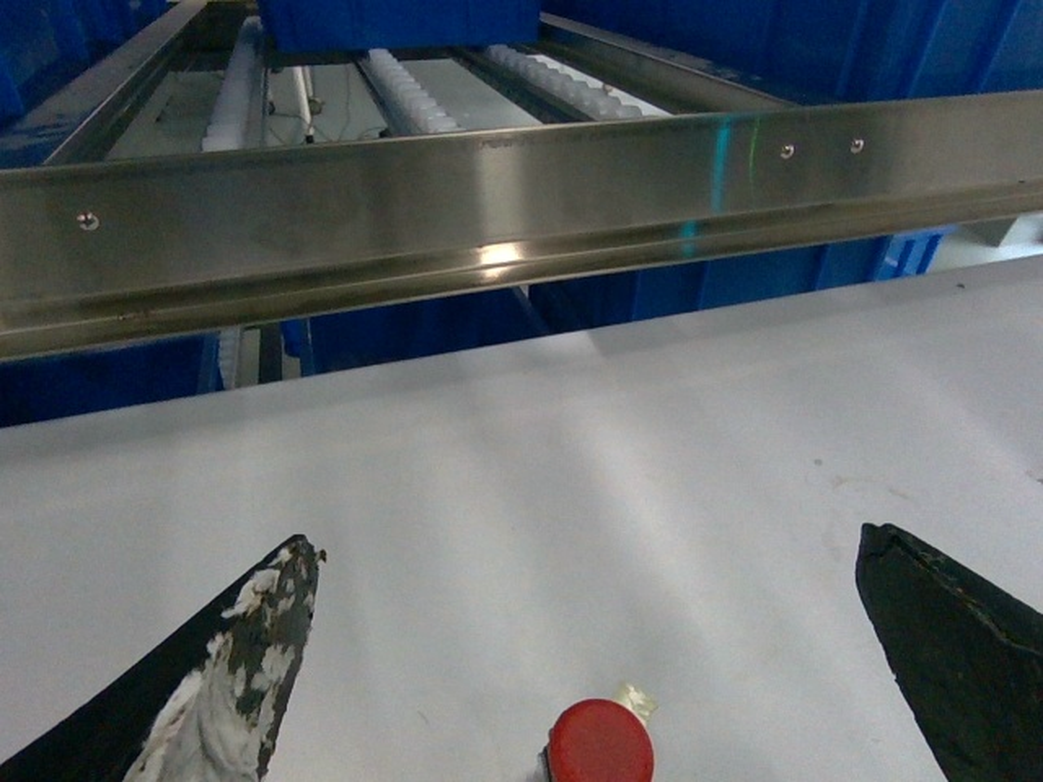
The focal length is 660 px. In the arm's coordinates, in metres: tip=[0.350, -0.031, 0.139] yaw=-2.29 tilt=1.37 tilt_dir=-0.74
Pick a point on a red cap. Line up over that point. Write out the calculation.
Red cap: pixel (598, 740)
Going straight down, the gripper lands: below the image
Offset right in the image ≈ 0.024 m
Offset up in the image ≈ 0.030 m
Image right, in the arm's axes = (cos(yaw), sin(yaw)) = (cos(-2.29), sin(-2.29)) = (-0.659, -0.752)
Image up, in the arm's axes = (-sin(yaw), cos(yaw)) = (0.752, -0.659)
Move = offset right × image right + offset up × image up = 0.024 × (-0.659, -0.752) + 0.030 × (0.752, -0.659) = (0.007, -0.038) m
Goal = tip + move = (0.350, -0.031) + (0.007, -0.038) = (0.357, -0.069) m
Length of the move = √(0.007² + (-0.038)²) = 0.039 m
Already lined up (within 0.02 m)? 0.039 ≥ 0.02, so no
